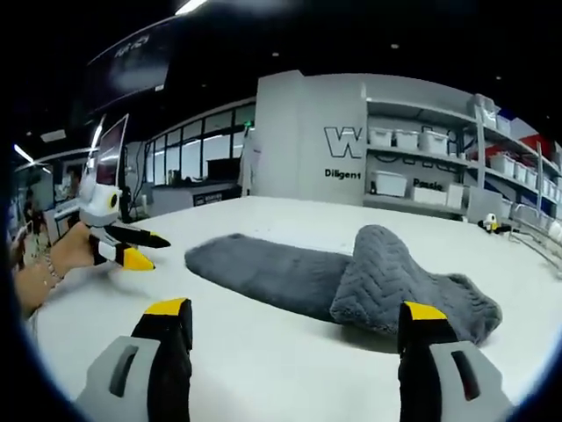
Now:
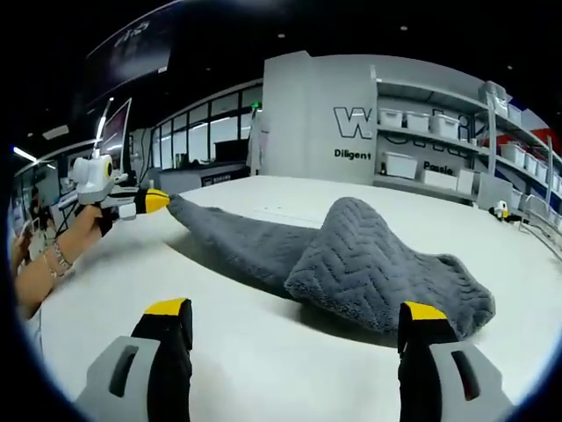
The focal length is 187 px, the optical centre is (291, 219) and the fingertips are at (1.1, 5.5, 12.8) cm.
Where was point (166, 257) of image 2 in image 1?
[175, 274]
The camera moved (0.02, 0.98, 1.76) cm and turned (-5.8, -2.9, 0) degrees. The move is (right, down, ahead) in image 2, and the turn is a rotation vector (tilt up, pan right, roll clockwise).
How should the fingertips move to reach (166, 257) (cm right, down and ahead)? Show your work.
In image 1: (175, 274)
Lens distortion: too large to triangulate
Depth by eye ≈ 24.8 cm
Right of the camera ≈ -20.3 cm
Down from the camera ≈ 6.1 cm
Offset = (right, down, depth) - fingertips = (-20.3, 6.1, 24.8) - (1.1, 5.5, 12.8) = (-21.4, 0.6, 12.0) cm
Between the fingers? no
